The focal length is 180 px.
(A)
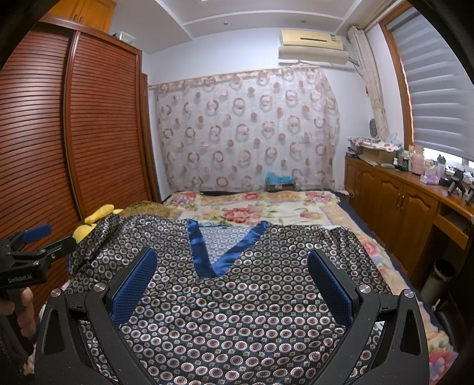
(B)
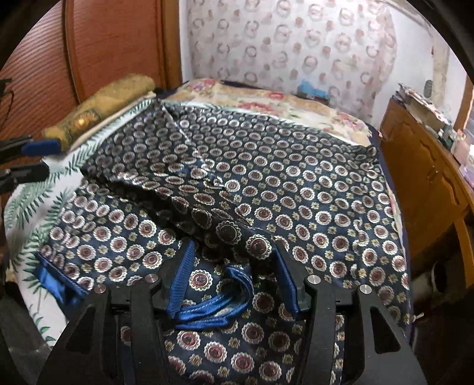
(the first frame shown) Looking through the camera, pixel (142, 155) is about 1.3m away.
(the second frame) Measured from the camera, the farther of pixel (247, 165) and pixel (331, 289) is pixel (247, 165).
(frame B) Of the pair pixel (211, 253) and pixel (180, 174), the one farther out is pixel (180, 174).
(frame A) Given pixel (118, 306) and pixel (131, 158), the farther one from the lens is pixel (131, 158).
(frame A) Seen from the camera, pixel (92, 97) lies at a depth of 0.7m.
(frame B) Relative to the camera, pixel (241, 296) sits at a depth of 0.1m.
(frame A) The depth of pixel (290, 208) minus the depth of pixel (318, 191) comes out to -0.2m.
